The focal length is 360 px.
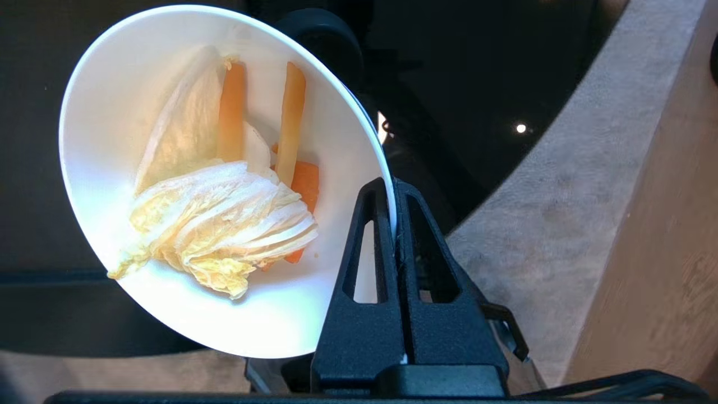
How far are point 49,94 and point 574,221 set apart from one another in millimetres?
964

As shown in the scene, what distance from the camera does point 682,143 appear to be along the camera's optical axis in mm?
785

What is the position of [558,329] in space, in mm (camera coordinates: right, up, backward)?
(572, -360, -1044)

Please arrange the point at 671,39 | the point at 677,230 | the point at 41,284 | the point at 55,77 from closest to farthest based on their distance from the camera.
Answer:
the point at 55,77
the point at 41,284
the point at 671,39
the point at 677,230

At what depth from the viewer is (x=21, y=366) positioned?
1040 mm

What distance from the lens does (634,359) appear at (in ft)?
3.677

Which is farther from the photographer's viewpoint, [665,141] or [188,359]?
[188,359]

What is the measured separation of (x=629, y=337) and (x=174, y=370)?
1.358m

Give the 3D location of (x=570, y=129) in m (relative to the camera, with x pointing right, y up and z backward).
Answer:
(0.436, 0.158, -0.751)

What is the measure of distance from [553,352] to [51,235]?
1228 mm

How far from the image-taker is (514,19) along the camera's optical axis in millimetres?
245

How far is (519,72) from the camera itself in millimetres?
262

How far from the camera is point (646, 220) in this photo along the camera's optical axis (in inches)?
34.46

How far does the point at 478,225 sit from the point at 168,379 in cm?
101.0

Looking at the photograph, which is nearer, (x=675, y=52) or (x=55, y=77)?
(x=55, y=77)

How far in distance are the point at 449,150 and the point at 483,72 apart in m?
0.063

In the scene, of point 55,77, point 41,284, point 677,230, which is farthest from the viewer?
point 677,230

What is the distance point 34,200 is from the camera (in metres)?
0.300

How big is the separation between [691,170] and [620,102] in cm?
27.5

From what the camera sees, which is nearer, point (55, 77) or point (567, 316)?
point (55, 77)

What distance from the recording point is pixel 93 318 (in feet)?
1.198

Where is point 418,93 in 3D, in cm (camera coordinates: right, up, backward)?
(4.3, 8.2, -26.8)

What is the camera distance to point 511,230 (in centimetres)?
87.4
